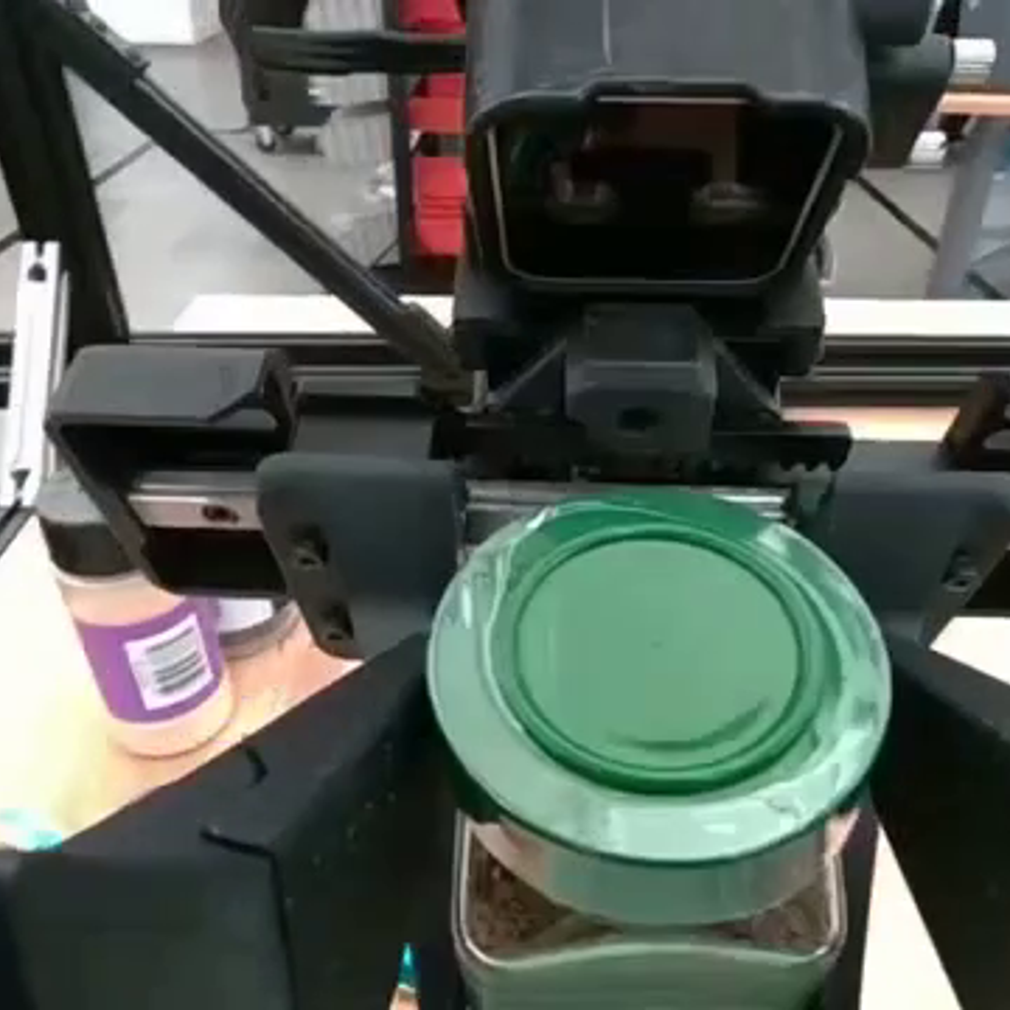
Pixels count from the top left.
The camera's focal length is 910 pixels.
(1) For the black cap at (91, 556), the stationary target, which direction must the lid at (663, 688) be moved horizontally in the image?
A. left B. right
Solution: A
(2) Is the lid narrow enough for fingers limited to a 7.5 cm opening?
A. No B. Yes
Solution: B
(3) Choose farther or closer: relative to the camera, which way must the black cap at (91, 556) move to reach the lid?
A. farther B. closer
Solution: B
